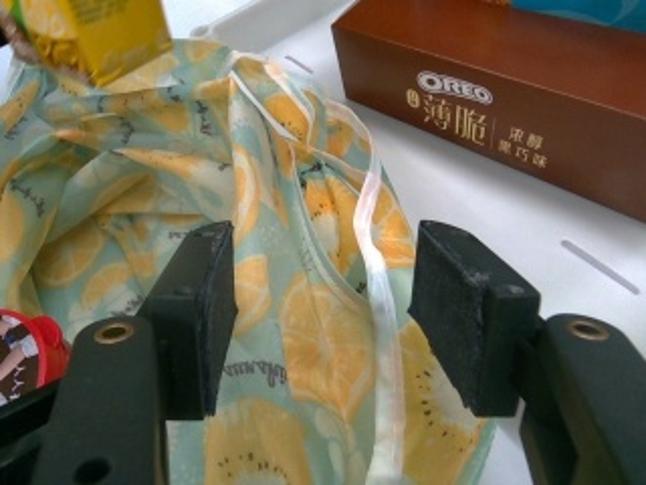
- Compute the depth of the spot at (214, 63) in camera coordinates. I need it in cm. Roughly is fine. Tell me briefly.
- Seen from the camera, the spot at (214, 63) lies at a depth of 25 centimeters.
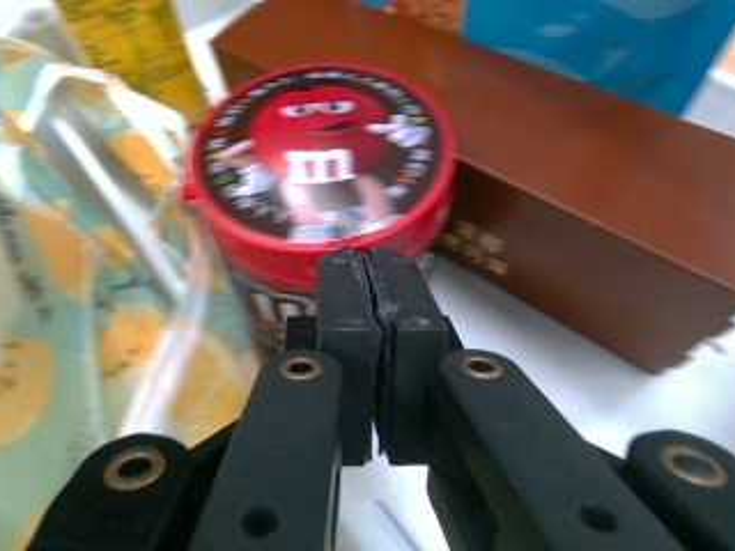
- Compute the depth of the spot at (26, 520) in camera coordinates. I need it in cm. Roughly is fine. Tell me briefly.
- Seen from the camera, the spot at (26, 520) lies at a depth of 9 centimeters.
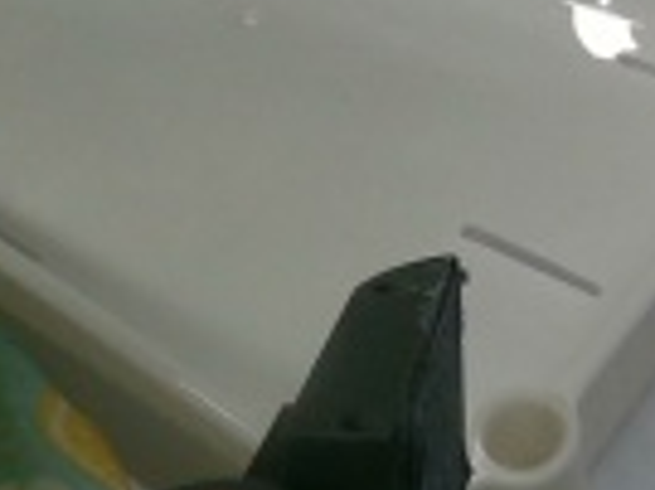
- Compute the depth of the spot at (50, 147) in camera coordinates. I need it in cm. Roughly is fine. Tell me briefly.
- Seen from the camera, the spot at (50, 147) lies at a depth of 29 centimeters.
